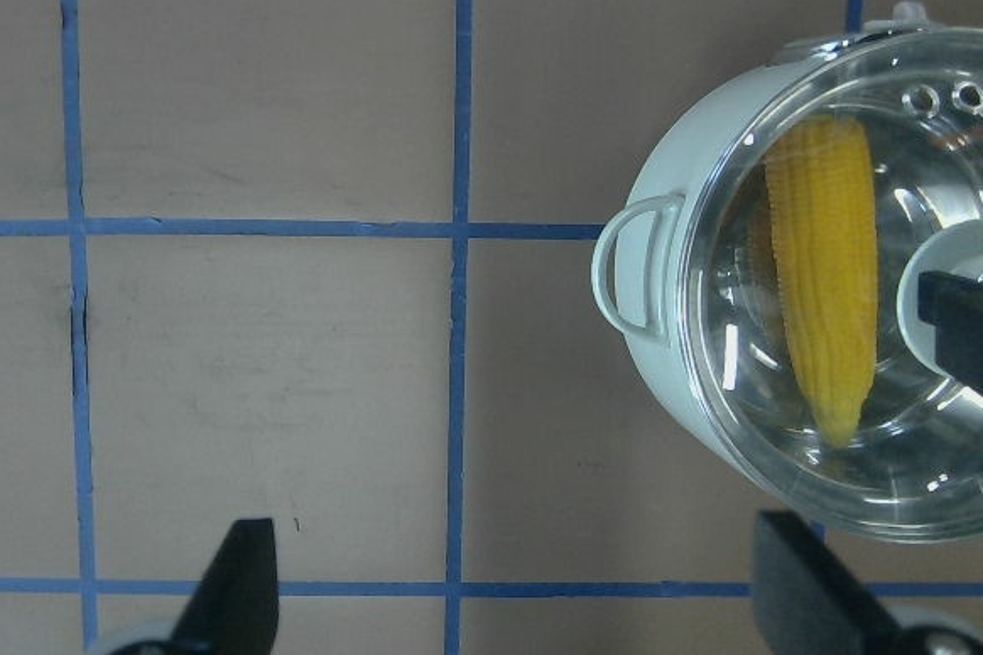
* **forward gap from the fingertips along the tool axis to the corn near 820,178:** 24 centimetres
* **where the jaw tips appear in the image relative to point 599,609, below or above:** above
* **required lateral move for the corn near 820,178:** right
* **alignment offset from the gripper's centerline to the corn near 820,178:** 18 centimetres right, 7 centimetres up
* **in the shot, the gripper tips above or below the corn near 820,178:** below
